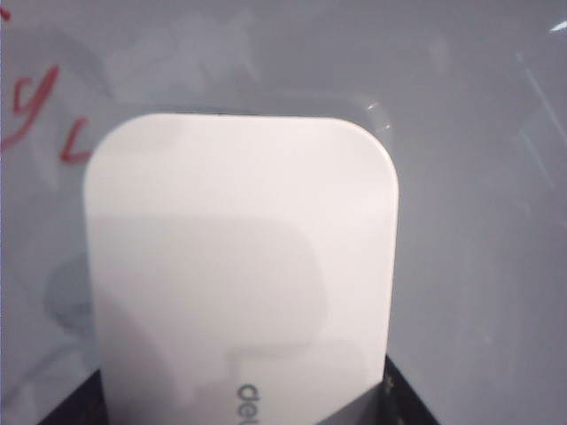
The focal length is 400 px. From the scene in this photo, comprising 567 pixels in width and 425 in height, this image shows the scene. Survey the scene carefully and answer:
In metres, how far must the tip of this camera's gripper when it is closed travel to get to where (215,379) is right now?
0.009

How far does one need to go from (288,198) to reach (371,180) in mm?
18

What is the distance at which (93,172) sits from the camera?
7.9 cm

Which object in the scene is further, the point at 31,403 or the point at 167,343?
the point at 31,403

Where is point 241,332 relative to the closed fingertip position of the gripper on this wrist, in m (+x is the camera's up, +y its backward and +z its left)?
(0.011, 0.007, 0.001)

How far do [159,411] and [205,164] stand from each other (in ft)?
0.183

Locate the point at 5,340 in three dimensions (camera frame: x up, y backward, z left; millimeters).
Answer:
(-53, -165, 116)

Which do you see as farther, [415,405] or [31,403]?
[31,403]

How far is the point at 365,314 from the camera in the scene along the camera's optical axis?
0.090 m

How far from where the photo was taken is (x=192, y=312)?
0.087 metres

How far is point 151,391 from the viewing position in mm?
89

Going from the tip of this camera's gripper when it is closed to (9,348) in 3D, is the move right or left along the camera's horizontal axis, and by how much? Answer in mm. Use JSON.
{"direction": "left", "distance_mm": 106}

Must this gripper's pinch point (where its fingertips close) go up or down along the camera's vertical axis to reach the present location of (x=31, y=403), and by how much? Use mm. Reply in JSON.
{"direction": "down", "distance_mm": 45}

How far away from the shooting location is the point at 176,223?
0.270ft

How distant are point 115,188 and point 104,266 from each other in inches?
0.65

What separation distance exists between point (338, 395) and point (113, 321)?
0.172 feet

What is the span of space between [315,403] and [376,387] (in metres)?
0.015

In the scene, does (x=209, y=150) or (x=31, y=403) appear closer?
(x=209, y=150)

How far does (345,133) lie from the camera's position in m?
0.082

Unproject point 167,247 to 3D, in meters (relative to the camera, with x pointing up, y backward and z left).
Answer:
(-0.007, -0.083, 0.025)

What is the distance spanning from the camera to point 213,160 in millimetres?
81

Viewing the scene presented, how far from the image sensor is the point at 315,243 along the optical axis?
0.085m

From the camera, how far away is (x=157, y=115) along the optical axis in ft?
0.260

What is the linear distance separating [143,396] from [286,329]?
0.113 ft

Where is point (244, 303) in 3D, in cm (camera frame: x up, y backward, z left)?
(-2.0, -8.7, 1.0)
